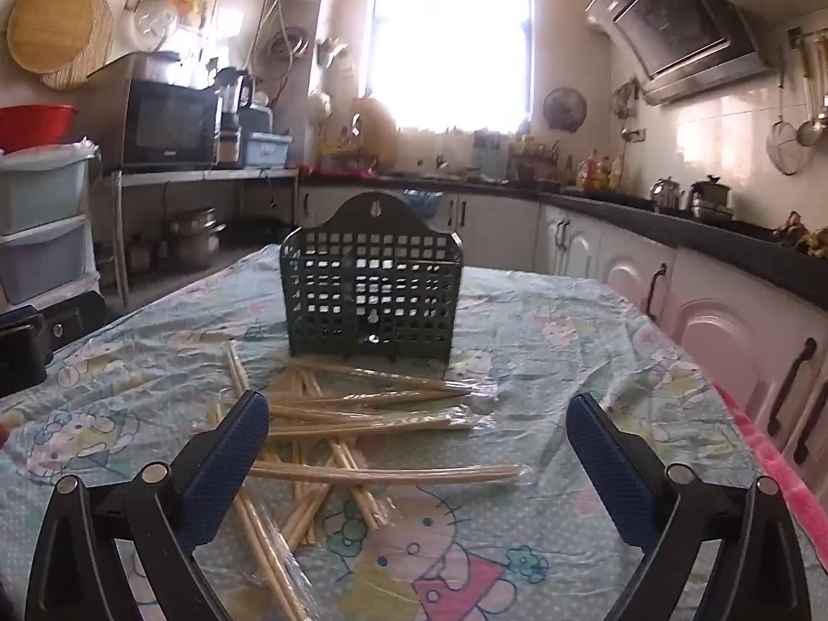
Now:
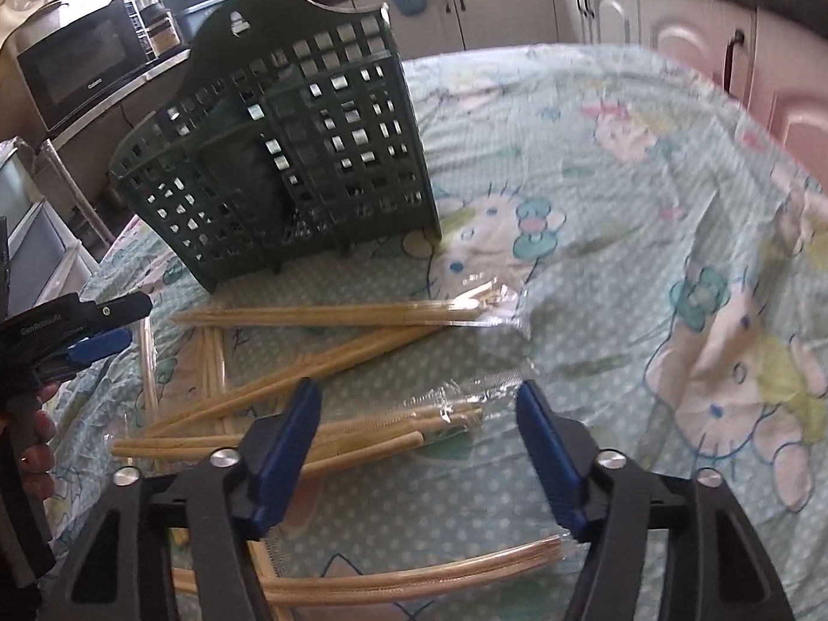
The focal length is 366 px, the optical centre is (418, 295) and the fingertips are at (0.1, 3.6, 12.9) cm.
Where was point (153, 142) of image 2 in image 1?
[296, 250]
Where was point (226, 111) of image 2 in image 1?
[352, 255]
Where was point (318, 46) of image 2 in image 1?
[411, 242]
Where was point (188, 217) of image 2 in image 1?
[312, 303]
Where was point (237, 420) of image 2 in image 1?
[337, 409]
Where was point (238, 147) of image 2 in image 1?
[345, 278]
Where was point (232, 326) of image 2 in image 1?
[322, 374]
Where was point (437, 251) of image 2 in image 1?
[448, 368]
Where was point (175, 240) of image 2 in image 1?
[293, 315]
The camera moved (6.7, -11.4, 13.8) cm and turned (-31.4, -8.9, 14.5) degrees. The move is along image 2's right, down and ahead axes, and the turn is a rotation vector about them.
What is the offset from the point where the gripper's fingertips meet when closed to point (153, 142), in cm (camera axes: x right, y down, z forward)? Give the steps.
In image 1: (296, 250)
Lens distortion: too large to triangulate
Depth ≈ 18.0 cm
Right of the camera ≈ -17.7 cm
Down from the camera ≈ -10.2 cm
Offset = (right, down, depth) - fingertips = (-17.7, -10.2, 18.0) - (0.1, 3.6, 12.9) = (-17.8, -13.8, 5.1) cm
Is that point where the fingertips would close? no
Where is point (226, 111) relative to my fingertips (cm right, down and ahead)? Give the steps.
In image 1: (352, 255)
Lens distortion: too large to triangulate
Depth ≈ 17.7 cm
Right of the camera ≈ -11.5 cm
Down from the camera ≈ -11.0 cm
Offset = (right, down, depth) - fingertips = (-11.5, -11.0, 17.7) - (0.1, 3.6, 12.9) = (-11.6, -14.6, 4.8) cm
Is that point where the fingertips would close? no
